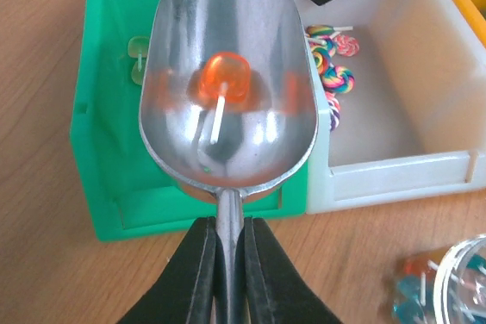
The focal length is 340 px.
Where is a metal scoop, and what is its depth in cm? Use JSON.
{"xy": [208, 18], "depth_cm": 14.0}
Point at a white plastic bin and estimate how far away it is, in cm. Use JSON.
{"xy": [418, 133], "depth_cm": 25.7}
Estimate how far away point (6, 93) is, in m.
0.26
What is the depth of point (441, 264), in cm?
17.1
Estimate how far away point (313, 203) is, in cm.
19.6
